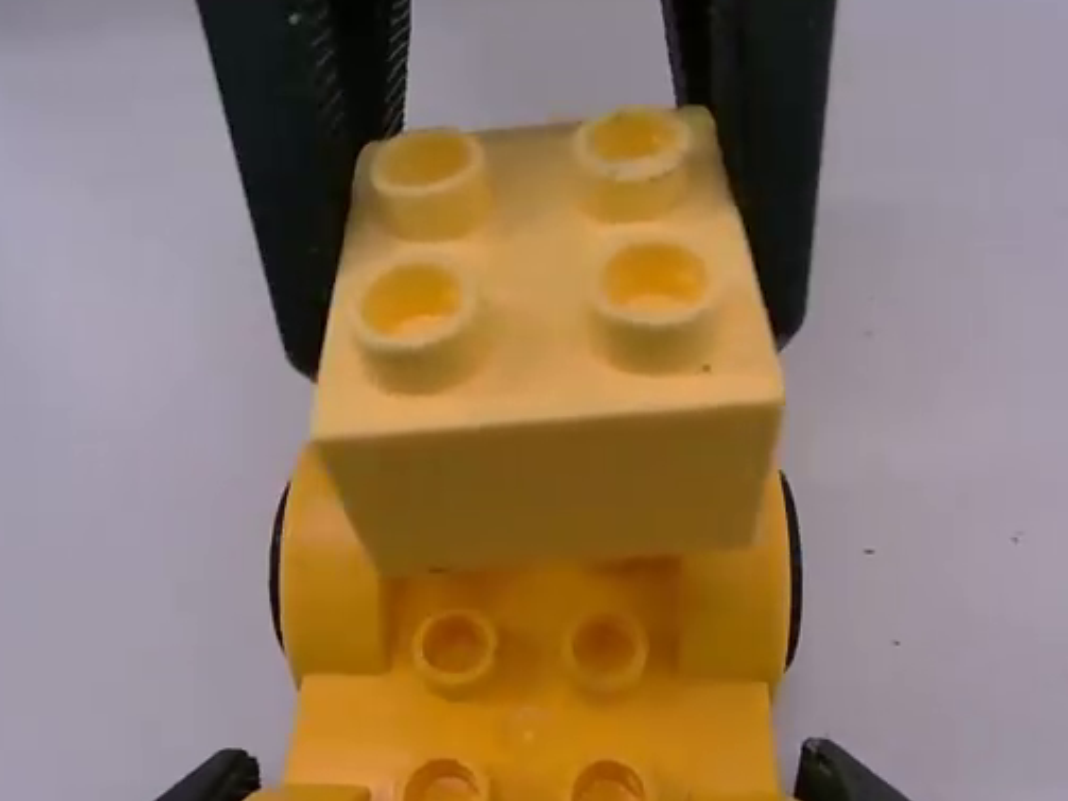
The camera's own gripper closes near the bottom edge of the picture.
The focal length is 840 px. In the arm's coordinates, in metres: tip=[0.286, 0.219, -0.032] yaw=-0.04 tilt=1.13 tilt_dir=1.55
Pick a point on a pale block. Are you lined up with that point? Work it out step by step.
Pale block: at (546, 468)
Where the gripper would land if lowered straight down: (522, 793)
Error right in the image ~ 0.005 m
Error up in the image ~ 0.006 m
Image right, in the arm's axes = (cos(yaw), sin(yaw)) = (cos(-0.04), sin(-0.04)) = (0.999, -0.040)
Image up, in the arm's axes = (-sin(yaw), cos(yaw)) = (0.040, 0.999)
Move = error right * image right + error up * image up = 0.005 * (0.999, -0.040) + 0.006 * (0.040, 0.999) = (0.005, 0.006) m
New position = tip + move = (0.286, 0.219) + (0.005, 0.006) = (0.291, 0.225) m
Length of the move = sqrt(0.005**2 + 0.006**2) = 0.008 m
Lined up (within 0.02 m)? 0.008 < 0.02, so yes
